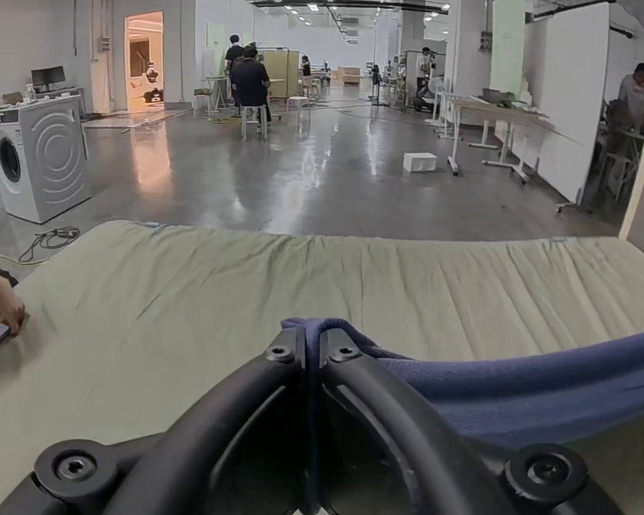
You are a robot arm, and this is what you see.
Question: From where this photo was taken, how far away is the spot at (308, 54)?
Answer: About 614.8 centimeters

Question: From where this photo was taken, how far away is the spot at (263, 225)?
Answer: About 213.8 centimeters

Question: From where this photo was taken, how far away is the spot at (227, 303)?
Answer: About 73.2 centimeters

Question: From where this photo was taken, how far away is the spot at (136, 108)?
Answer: About 598.1 centimeters

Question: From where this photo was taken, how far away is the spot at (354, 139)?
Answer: About 428.5 centimeters

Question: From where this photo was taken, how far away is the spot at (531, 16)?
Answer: About 282.5 centimeters

